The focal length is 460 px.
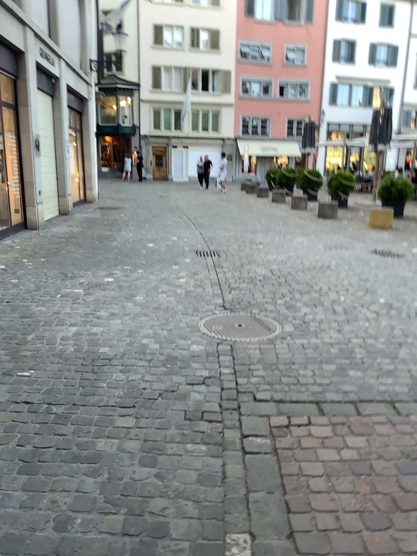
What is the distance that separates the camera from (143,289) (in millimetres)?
4965

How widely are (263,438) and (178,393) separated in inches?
25.7

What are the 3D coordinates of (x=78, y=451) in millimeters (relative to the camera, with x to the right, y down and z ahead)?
(-599, 832, 2133)

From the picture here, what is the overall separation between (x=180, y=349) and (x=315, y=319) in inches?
53.1

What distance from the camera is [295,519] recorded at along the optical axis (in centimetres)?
178

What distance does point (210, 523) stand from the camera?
68.5 inches

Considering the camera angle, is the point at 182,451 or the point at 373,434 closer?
the point at 182,451

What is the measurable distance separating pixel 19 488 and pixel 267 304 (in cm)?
305

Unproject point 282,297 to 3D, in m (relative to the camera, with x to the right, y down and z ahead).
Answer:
(0.77, 0.26, 4.76)

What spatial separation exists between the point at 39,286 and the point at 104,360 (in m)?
2.07

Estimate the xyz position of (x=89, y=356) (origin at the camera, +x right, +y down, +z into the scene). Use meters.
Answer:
(-0.83, 0.59, 3.21)

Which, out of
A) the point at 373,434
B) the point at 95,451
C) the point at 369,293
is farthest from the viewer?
the point at 369,293

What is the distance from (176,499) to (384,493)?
86cm

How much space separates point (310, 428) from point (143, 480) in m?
0.92

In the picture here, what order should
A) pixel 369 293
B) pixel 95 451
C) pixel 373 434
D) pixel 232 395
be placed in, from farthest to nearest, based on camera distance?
pixel 369 293
pixel 232 395
pixel 373 434
pixel 95 451

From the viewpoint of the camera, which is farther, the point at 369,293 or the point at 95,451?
the point at 369,293

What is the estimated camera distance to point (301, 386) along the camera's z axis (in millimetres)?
2861

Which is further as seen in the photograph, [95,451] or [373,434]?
[373,434]

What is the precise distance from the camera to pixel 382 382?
2.89 metres

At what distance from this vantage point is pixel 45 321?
12.6ft

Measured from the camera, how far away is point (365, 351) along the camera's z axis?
336 cm

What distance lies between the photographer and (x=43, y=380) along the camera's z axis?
2.83m

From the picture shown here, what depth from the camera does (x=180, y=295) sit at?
481cm
